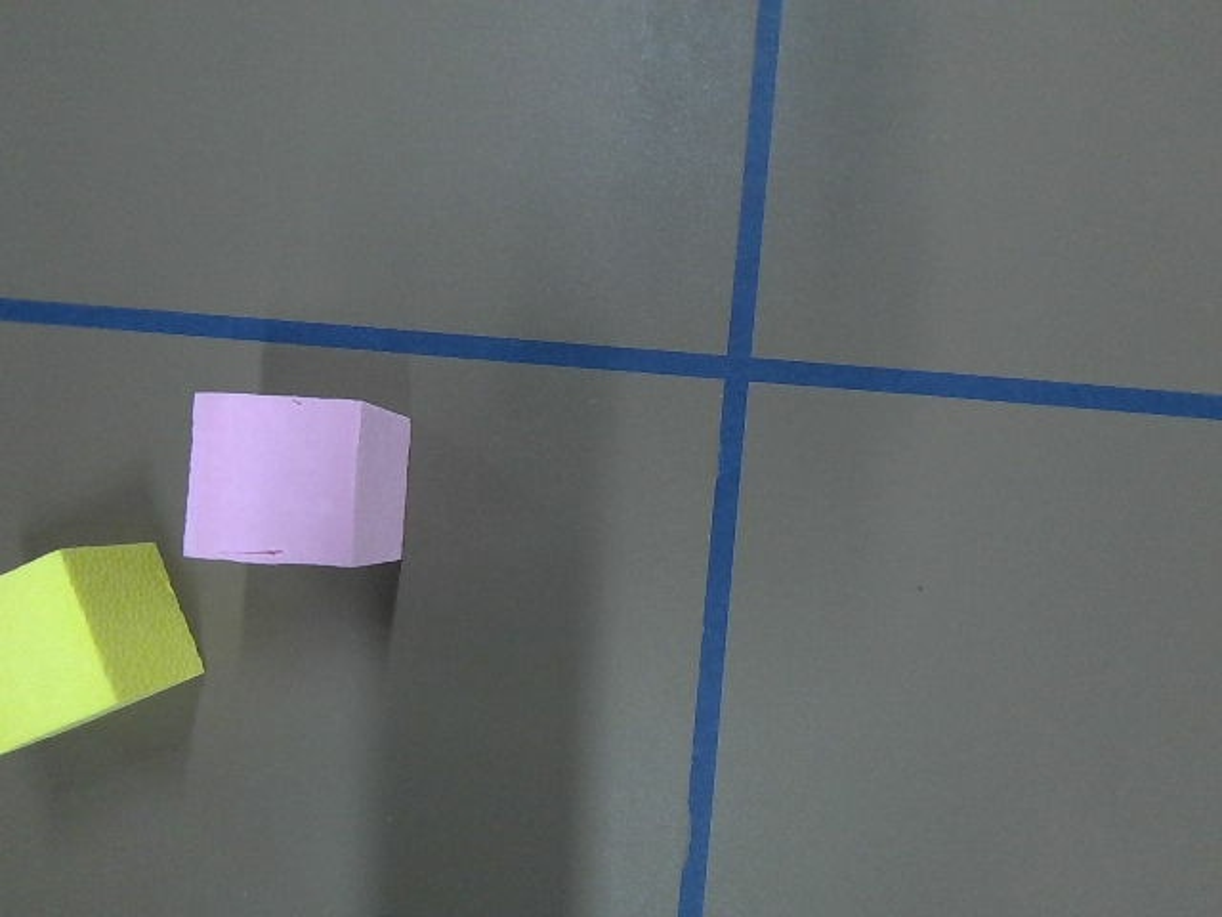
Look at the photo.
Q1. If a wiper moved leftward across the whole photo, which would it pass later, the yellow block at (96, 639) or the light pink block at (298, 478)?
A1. the yellow block

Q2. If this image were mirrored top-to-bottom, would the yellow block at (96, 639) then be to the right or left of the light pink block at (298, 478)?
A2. left

